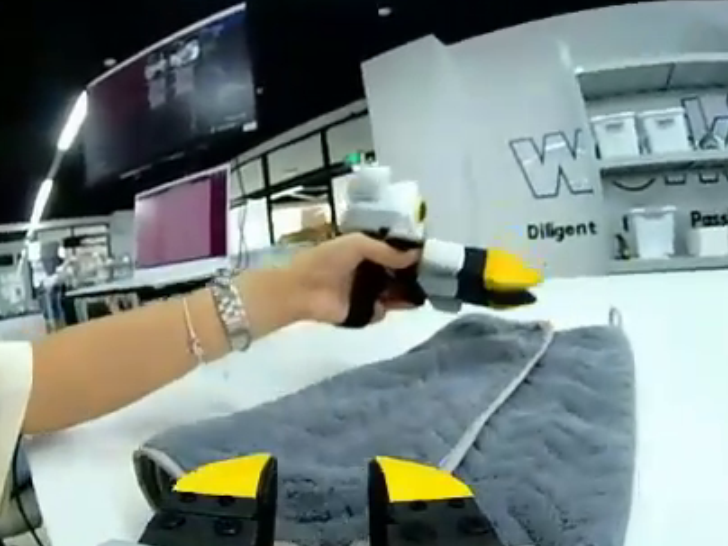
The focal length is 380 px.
Would you say the surface at (218, 519) sits under 10 centimetres away from the camera? Return a boolean.
=> true
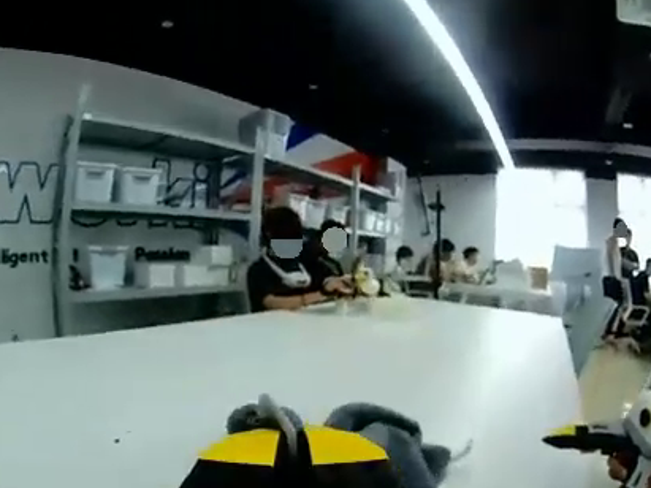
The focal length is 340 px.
Would you say the surface at (43, 192) sits under 320 centimetres away from the camera? Return a boolean.
=> true
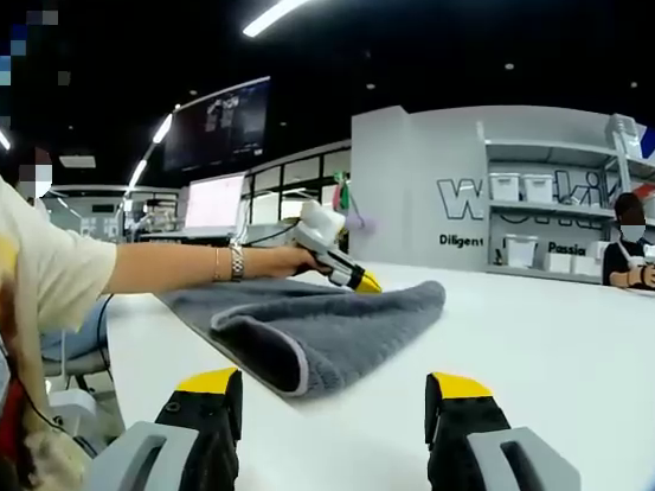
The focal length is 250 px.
Would you say the gray towel at pixel (320, 326) sits under 20 centimetres away from the camera? Return a boolean.
=> false
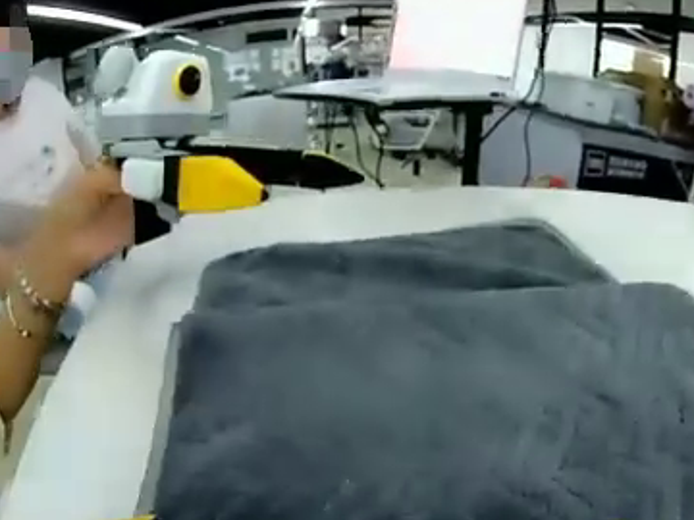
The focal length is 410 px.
Would you say the surface at (401, 224) sits under 20 centimetres away from the camera? Return a boolean.
=> false
